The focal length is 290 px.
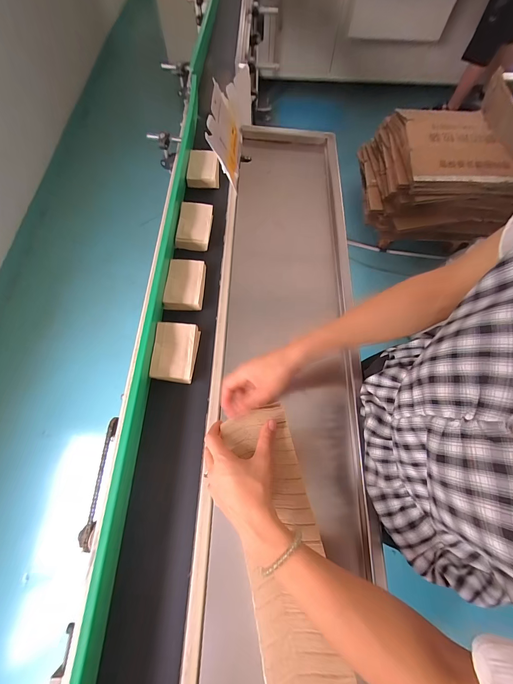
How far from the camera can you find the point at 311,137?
79.7 cm

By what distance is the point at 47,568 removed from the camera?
130.2 cm

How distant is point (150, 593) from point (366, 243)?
183.9cm

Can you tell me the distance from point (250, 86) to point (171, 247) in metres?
0.612

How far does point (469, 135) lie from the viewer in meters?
1.459

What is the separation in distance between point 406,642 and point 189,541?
0.432 meters

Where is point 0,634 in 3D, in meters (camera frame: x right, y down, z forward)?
(-0.990, 1.132, 1.113)

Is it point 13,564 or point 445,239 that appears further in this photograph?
point 445,239

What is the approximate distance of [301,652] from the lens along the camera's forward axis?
12.84 inches

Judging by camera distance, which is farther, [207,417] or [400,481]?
[207,417]

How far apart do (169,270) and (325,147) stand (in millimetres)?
604

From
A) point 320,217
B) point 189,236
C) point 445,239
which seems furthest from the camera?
point 445,239

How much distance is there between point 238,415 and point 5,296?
183.8 cm

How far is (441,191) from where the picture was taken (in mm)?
1383

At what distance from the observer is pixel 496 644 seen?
0.193 m

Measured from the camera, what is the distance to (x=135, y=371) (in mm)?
512

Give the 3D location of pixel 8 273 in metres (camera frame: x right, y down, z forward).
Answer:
(-1.354, -0.376, 1.575)

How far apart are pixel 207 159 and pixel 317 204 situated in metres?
0.414

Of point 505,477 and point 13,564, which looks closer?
point 505,477

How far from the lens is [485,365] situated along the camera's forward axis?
0.220m

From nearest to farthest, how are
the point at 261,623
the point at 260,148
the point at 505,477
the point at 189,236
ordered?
the point at 505,477
the point at 261,623
the point at 189,236
the point at 260,148

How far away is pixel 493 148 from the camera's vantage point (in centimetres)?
141.3

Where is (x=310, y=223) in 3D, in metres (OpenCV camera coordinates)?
(0.193, -0.425, 1.038)
